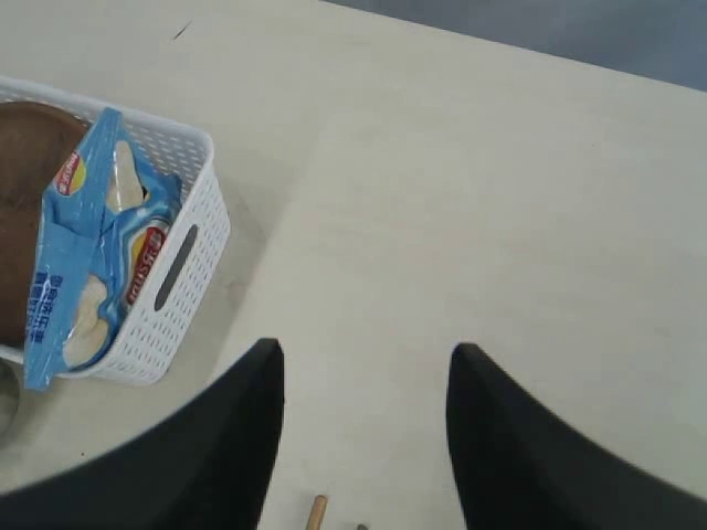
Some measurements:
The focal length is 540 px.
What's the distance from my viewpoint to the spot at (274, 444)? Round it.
Somewhere near 0.11 meters.
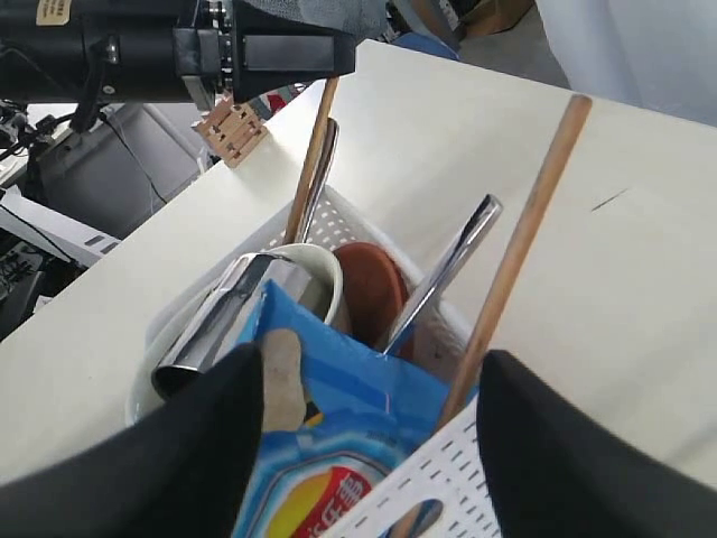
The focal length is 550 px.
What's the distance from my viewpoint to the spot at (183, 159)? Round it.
Somewhere near 2.77 meters.
